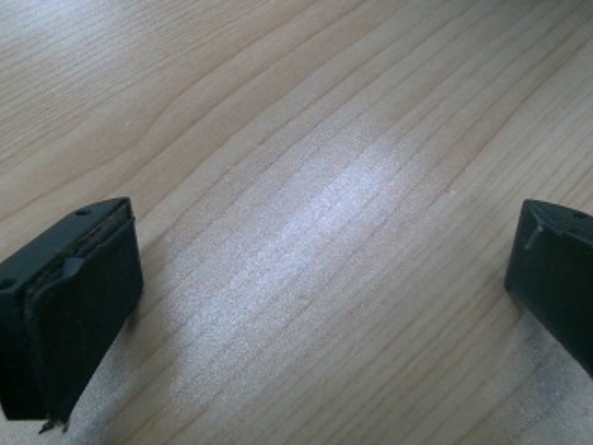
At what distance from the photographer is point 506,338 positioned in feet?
0.31

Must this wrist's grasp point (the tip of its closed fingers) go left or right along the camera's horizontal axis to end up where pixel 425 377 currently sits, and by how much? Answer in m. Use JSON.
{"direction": "right", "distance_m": 0.019}

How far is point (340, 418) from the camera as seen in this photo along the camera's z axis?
0.287ft

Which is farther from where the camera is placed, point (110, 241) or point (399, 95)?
point (399, 95)

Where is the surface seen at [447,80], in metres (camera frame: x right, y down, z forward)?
(0.047, -0.045, 0.126)

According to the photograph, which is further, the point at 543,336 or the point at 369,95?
the point at 369,95

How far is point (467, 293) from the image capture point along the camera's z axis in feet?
0.33

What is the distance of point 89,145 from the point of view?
0.375 feet

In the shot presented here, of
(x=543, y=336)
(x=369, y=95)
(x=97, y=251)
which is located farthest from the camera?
(x=369, y=95)

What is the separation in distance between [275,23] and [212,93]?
0.117 feet

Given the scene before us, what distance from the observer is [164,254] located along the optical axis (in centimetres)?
10.2

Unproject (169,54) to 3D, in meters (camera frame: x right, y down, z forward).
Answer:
(-0.041, -0.054, 0.128)

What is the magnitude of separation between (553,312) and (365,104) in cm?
7.5

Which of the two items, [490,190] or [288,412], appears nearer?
[288,412]

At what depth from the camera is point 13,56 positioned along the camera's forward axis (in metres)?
0.13

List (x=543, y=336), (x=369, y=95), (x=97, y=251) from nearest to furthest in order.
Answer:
1. (x=97, y=251)
2. (x=543, y=336)
3. (x=369, y=95)

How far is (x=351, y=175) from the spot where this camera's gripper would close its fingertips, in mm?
16

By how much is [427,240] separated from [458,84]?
0.06 m

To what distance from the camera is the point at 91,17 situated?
0.440 ft

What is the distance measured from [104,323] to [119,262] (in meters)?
0.01

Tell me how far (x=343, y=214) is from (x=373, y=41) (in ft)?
0.21

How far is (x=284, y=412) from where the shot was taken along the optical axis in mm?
88

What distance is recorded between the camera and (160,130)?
11.6cm

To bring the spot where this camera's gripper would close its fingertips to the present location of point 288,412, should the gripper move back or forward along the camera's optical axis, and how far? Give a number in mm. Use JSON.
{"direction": "back", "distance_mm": 24}

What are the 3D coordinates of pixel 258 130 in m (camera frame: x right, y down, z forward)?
(-0.011, -0.027, 0.117)

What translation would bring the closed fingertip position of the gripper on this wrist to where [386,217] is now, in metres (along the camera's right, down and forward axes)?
(0.013, -0.003, -0.005)

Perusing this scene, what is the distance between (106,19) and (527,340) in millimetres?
157
